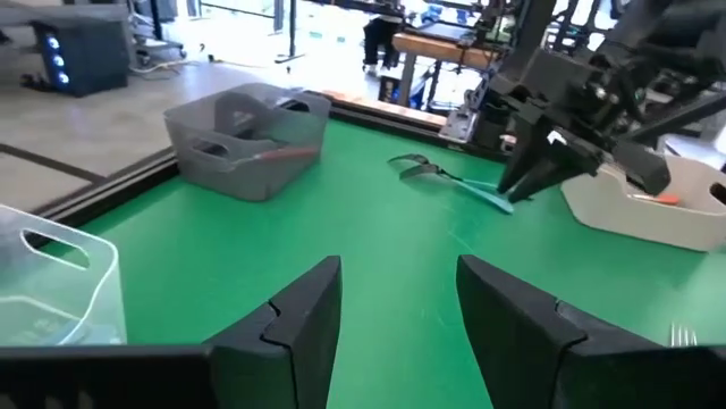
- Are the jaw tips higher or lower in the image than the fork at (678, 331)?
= higher
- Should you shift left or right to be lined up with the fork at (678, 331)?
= right
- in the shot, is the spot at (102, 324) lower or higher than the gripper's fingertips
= lower
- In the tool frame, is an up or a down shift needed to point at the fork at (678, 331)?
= down
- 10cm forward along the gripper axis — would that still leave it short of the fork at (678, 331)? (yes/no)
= yes
